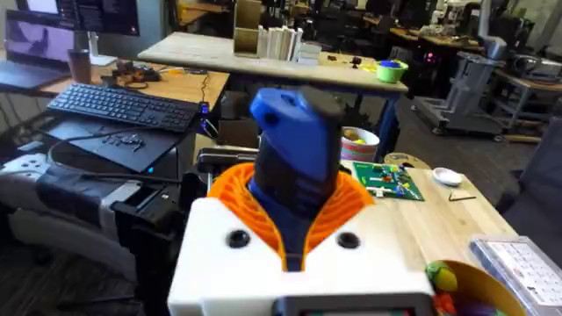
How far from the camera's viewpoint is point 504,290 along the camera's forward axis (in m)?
0.476

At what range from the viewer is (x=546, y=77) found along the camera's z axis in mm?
3523

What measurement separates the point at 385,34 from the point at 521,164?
239.7 centimetres

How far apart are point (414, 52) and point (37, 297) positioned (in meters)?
4.523

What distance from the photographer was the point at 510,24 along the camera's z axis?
3.669 meters

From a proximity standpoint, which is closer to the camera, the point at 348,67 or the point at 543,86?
the point at 348,67

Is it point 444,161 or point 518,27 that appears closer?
point 444,161

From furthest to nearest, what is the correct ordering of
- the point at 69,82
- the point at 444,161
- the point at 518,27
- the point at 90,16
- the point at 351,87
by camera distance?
the point at 518,27 → the point at 444,161 → the point at 351,87 → the point at 90,16 → the point at 69,82

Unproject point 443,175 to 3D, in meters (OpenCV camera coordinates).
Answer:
(0.448, 0.064, 0.905)

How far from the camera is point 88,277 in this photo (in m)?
1.478

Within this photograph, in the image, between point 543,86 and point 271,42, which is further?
point 543,86

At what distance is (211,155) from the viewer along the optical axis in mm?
296

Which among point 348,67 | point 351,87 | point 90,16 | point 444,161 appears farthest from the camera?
point 444,161

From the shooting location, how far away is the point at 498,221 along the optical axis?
0.760m

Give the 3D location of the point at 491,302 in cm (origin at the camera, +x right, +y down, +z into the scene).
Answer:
(31.0, 22.4, 48.2)

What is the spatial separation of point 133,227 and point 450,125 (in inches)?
143.55

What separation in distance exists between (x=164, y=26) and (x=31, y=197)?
2.886 meters

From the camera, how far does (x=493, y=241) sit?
0.643m

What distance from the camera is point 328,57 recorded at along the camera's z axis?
7.268ft

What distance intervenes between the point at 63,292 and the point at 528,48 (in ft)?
18.046

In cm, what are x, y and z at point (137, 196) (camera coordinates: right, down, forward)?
(-18.1, 5.3, 39.4)

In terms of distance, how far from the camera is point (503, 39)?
3768mm

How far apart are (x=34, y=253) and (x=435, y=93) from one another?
4477 mm
